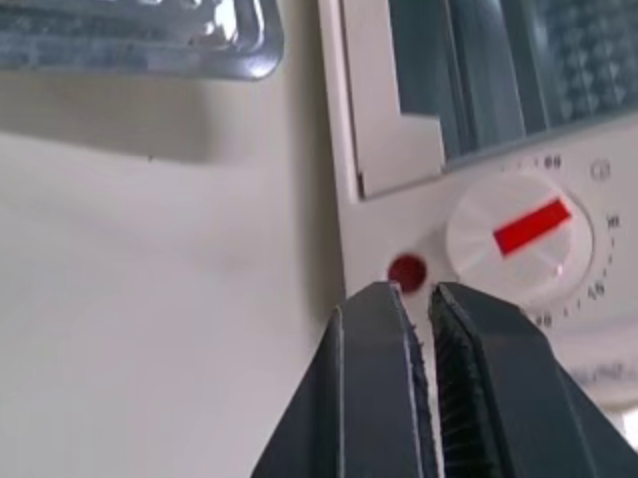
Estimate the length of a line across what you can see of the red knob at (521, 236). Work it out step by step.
Physical size: about 4.0 cm
Opposite edges: (456, 204), (586, 269)
Size in pixels = sqrt((586 - 456)^2 + (269 - 204)^2) = 145 px
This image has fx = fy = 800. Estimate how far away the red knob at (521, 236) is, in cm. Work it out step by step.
Distance from the camera = focal length * physical size / size in pixels = 800 * 4.0 / 145 = 22.1 cm
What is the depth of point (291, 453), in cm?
7.0
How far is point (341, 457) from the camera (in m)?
0.066
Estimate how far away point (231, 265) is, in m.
0.254
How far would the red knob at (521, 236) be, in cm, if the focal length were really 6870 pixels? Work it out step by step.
Distance from the camera = focal length * physical size / size in pixels = 6870 * 4.0 / 145 = 189.5 cm
